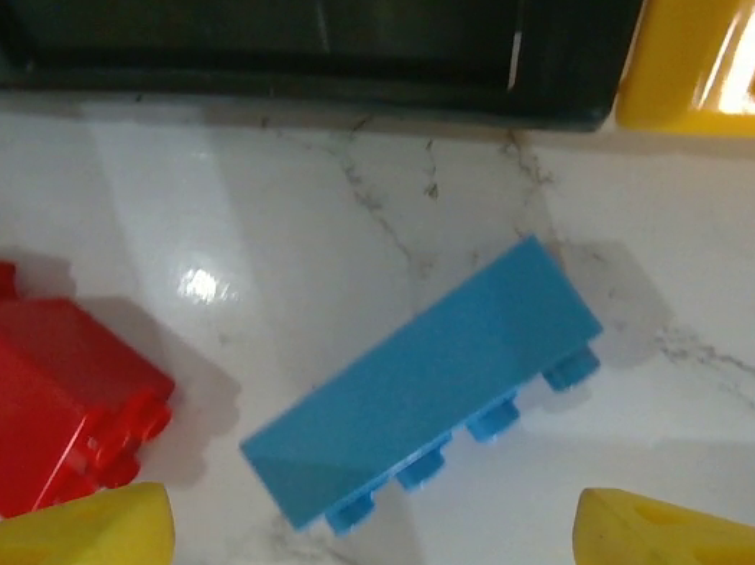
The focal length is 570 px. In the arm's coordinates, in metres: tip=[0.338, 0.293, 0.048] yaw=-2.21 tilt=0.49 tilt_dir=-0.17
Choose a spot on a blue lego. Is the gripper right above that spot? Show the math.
Blue lego: pixel (429, 381)
Where the gripper would land: (381, 505)
Offset right in the image ≈ 0.008 m
Offset up in the image ≈ 0.022 m
Image right, in the arm's axes = (cos(yaw), sin(yaw)) = (cos(-2.21), sin(-2.21)) = (-0.597, -0.803)
Image up, in the arm's axes = (-sin(yaw), cos(yaw)) = (0.803, -0.597)
Move = offset right × image right + offset up × image up = 0.008 × (-0.597, -0.803) + 0.022 × (0.803, -0.597) = (0.013, -0.020) m
Target = tip + move = (0.338, 0.293) + (0.013, -0.020) = (0.351, 0.273) m
Distance to move = √(0.013² + (-0.020)²) = 0.024 m
Lined up (within 0.02 m)? 0.024 ≥ 0.02, so no
